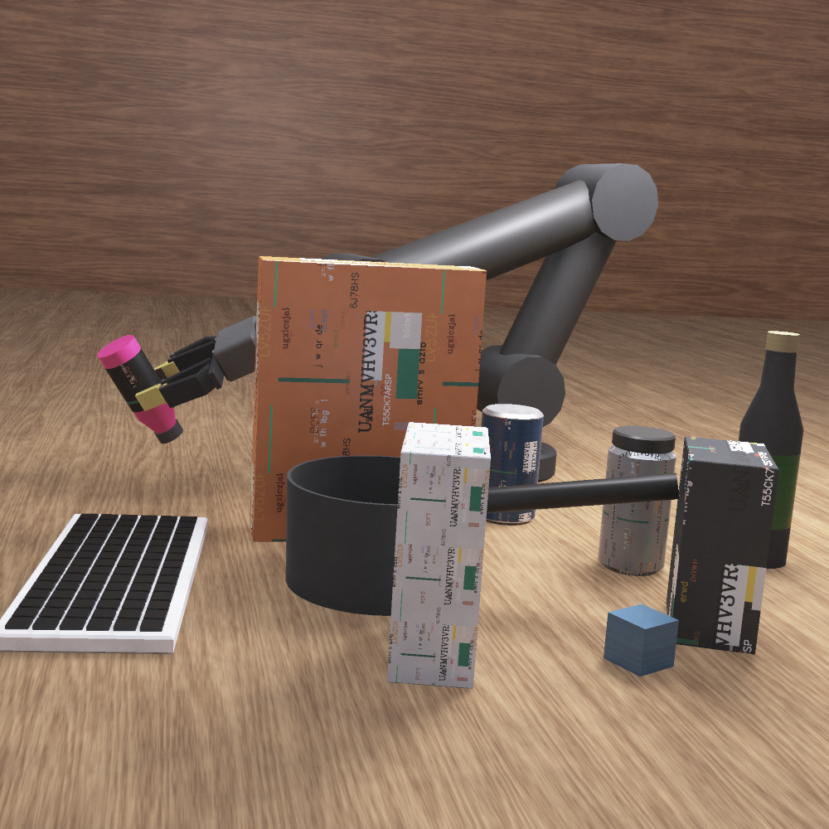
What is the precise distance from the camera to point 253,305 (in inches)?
129.29

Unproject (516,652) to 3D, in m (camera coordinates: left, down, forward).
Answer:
(-0.078, 0.183, 0.827)

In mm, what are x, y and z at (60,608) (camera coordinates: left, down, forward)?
(268, 147, 816)

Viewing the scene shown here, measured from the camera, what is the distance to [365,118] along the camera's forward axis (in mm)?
3496

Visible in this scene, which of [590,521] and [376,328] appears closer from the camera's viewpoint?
[376,328]

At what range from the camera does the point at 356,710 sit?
715 millimetres

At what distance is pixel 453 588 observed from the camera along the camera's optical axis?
74.4 cm

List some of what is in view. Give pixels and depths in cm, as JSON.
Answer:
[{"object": "box", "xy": [356, 364], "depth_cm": 103.5}]

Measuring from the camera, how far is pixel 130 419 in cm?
157.0

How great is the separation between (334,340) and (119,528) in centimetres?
26.9

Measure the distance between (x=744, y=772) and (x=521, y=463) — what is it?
51.2 cm

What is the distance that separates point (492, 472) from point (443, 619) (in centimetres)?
41.2

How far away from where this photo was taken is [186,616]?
2.808 ft

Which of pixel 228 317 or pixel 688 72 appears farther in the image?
pixel 688 72

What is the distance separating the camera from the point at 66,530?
100.6 cm

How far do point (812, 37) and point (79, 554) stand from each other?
11.849 ft

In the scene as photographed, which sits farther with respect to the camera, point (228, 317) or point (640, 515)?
point (228, 317)

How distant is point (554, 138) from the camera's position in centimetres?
364.7
